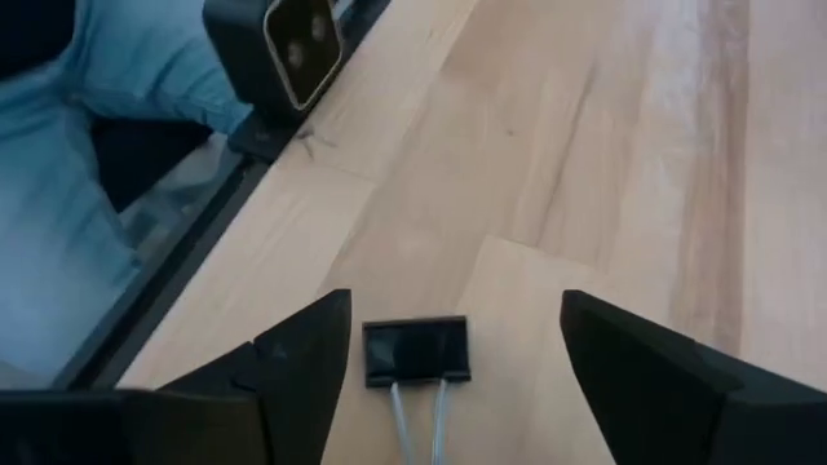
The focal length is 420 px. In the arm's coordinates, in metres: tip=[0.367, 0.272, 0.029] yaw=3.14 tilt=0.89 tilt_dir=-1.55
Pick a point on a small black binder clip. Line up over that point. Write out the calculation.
Small black binder clip: pixel (414, 354)
Spot straight below the gripper: (450, 342)
Offset right in the picture ≈ -0.012 m
Offset up in the picture ≈ -0.003 m
Picture right, in the arm's axes = (cos(yaw), sin(yaw)) = (cos(3.14), sin(3.14)) = (-1.000, 0.002)
Picture up, in the arm's axes = (-sin(yaw), cos(yaw)) = (-0.002, -1.000)
Move = offset right × picture right + offset up × picture up = -0.012 × (-1.000, 0.002) + (-0.003) × (-0.002, -1.000) = (0.012, 0.003) m
Target = tip + move = (0.367, 0.272) + (0.012, 0.003) = (0.379, 0.275) m
Length of the move = √(0.012² + 0.003²) = 0.012 m
Lined up to begin with (within 0.02 m)? 0.012 < 0.02, so yes
